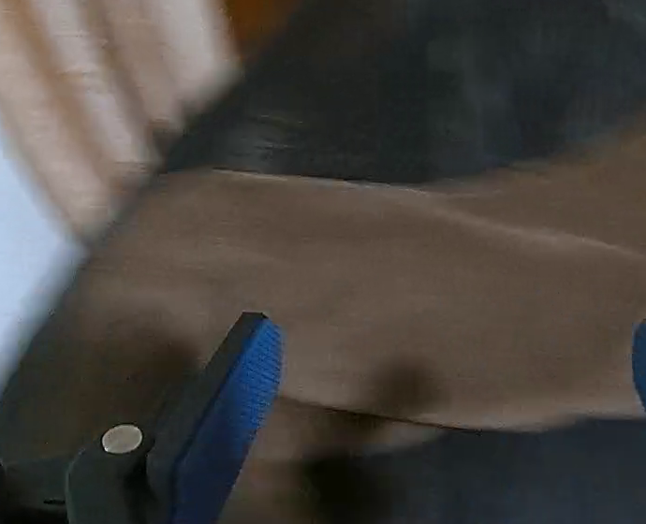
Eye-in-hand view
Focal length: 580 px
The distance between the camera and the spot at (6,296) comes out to 822 mm.
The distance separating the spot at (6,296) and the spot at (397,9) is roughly 764 mm.
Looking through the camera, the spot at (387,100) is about 322 mm away.
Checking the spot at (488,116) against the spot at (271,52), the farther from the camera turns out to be the spot at (271,52).
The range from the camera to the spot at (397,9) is 375 mm.
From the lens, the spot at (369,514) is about 197 mm away.
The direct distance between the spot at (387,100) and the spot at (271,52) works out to 102 mm.
